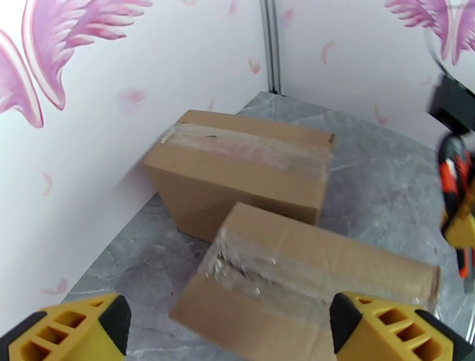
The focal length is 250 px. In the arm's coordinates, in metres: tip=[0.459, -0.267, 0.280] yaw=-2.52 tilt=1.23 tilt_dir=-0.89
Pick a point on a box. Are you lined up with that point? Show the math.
Box: at (215, 161)
Spot straight below the gripper: (255, 338)
Error right in the picture ≈ -0.036 m
Error up in the picture ≈ 0.199 m
Picture right, in the arm's axes = (cos(yaw), sin(yaw)) = (cos(-2.52), sin(-2.52)) = (-0.813, -0.582)
Picture up, in the arm's axes = (-sin(yaw), cos(yaw)) = (0.582, -0.813)
Move = error right × picture right + error up × picture up = -0.036 × (-0.813, -0.582) + 0.199 × (0.582, -0.813) = (0.145, -0.141) m
New position = tip + move = (0.459, -0.267) + (0.145, -0.141) = (0.604, -0.408) m
Length of the move = √(0.145² + (-0.141)²) = 0.202 m
Lined up (within 0.02 m)? 0.202 ≥ 0.02, so no
